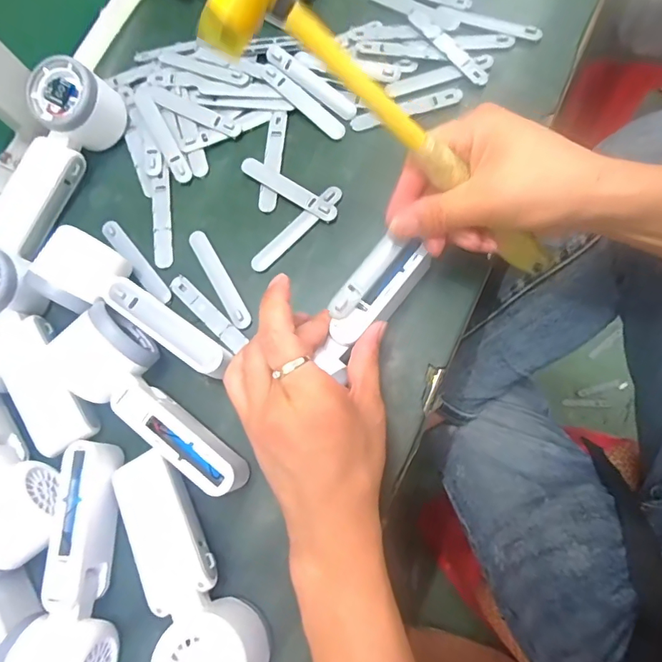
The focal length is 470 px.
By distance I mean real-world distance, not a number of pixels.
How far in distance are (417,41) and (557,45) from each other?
0.119 meters

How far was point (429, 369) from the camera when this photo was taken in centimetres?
34.1

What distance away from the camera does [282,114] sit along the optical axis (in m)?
0.409

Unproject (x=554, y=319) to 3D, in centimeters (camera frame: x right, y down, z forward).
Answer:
(19.8, -1.0, 40.8)

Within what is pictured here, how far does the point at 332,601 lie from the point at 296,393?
12.0 centimetres

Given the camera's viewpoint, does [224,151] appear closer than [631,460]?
Yes

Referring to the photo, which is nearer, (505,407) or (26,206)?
(26,206)

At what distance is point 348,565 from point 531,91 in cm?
38.8

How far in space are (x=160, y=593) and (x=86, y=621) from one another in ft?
0.174

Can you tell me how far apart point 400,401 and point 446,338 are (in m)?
0.058

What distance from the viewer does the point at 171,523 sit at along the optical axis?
0.317m

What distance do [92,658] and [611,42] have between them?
2.951 feet

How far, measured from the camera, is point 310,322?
0.304 m

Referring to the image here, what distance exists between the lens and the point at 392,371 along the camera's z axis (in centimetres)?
34.5

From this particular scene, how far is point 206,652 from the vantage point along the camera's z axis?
0.888 feet

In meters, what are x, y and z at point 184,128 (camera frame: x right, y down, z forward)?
(-0.128, -0.177, 0.414)

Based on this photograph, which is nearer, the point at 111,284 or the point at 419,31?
the point at 111,284

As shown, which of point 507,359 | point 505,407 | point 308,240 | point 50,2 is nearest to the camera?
point 308,240

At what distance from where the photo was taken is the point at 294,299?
37.7 cm

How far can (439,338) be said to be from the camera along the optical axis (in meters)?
0.344

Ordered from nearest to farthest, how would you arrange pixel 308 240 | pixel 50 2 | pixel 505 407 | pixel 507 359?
pixel 308 240, pixel 507 359, pixel 505 407, pixel 50 2

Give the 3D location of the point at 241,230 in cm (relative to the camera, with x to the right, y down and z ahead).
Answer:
(-7.4, -8.3, 39.2)

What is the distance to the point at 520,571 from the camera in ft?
1.342
